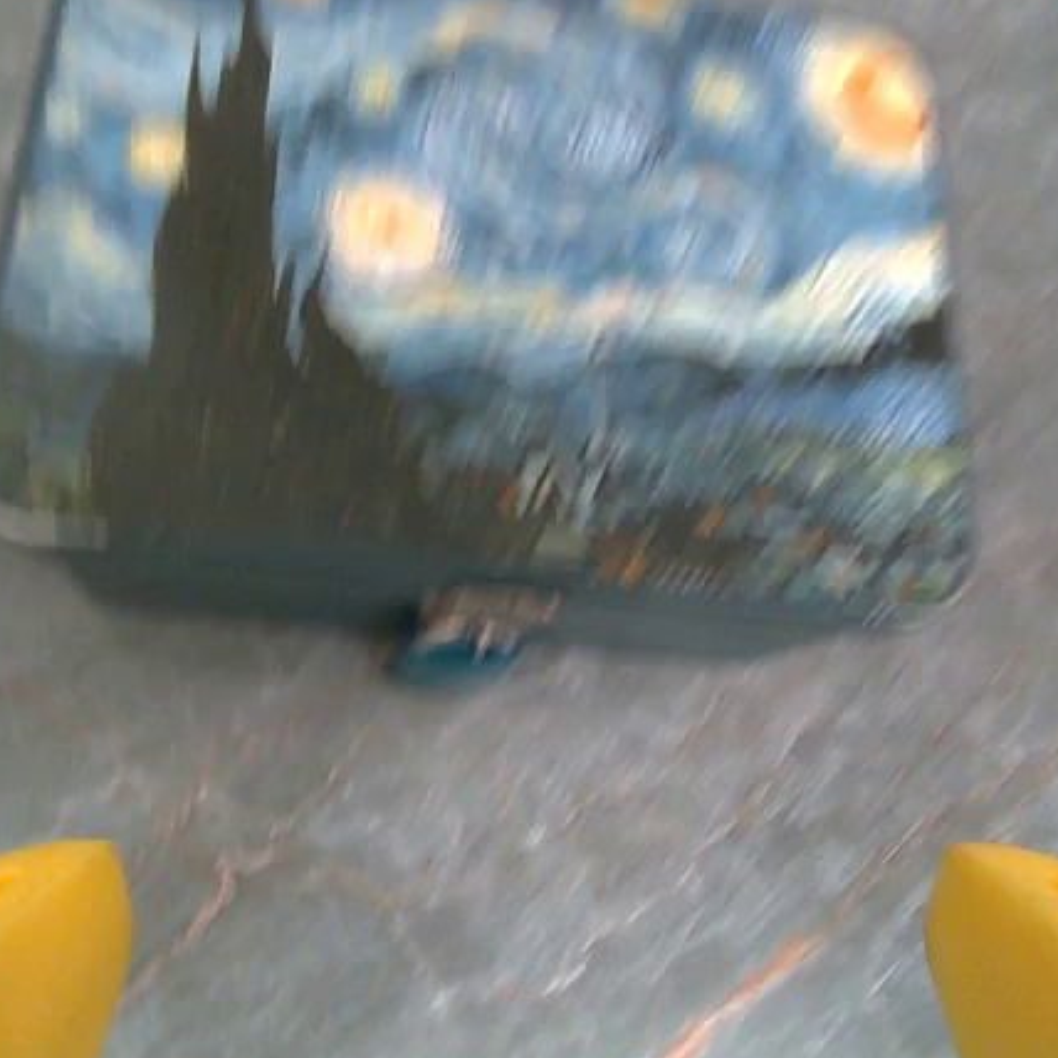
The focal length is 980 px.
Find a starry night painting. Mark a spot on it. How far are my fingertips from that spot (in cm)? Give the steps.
Where the fingertips would meet: at (526, 888), depth ≈ 9.4 cm
Starry night painting: at (463, 248), depth ≈ 17.1 cm
Forward = object depth − fingertip depth = 17.1 − 9.4 = 7.7 cm
Right of the fingertips ≈ -1.0 cm
Down from the fingertips ≈ -8.4 cm
Total distance = √(forward² + right² + down²) = √(7.7² + (-1.0)² + (-8.4)²) = 11.4 cm
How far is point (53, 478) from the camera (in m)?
0.145
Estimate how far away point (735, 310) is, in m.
0.181
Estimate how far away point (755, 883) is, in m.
0.229
